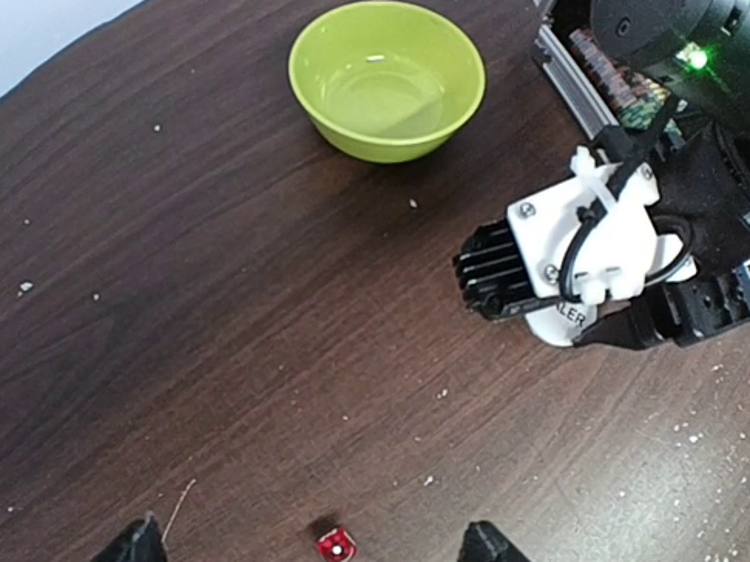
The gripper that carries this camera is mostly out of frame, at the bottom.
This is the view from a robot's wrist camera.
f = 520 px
Quick sanity check: is the tiny red die near (334, 545) closer than 8.4 centimeters to the end effector tips? Reply YES or NO. NO
In the image from the wrist camera, what shift lines the gripper up on the lime-green bowl near (386, 74) (centimeters)? Reply in plain English. 5.0 centimeters to the right and 7.9 centimeters up to line up with the lime-green bowl near (386, 74).
Measured only along the gripper's pointing direction, how far away from the fingertips is the lime-green bowl near (386, 74) (centimeters)? Reply in plain English. Something like 28.9 centimeters.
